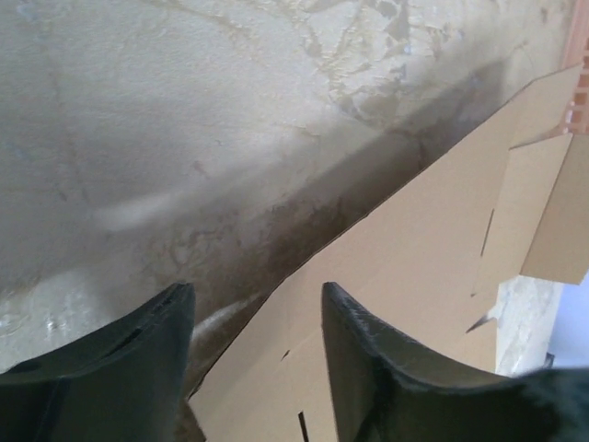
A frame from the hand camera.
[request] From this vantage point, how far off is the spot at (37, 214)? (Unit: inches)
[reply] 5.4in
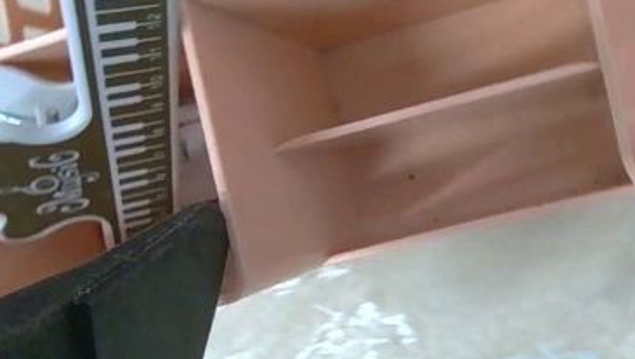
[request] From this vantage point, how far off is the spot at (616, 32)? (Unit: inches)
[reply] 8.0in
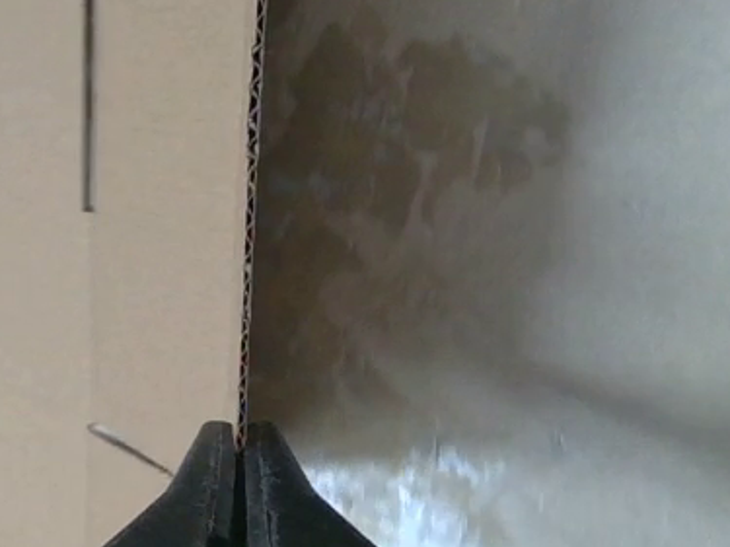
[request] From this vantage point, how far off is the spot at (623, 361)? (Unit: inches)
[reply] 6.3in
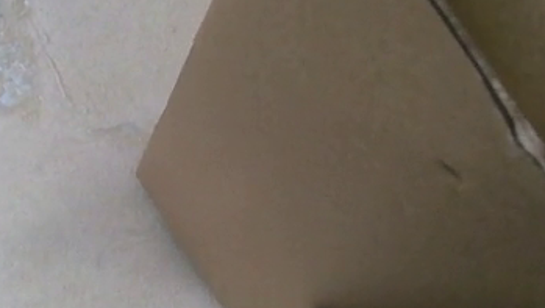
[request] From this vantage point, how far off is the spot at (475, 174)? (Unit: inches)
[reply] 3.8in
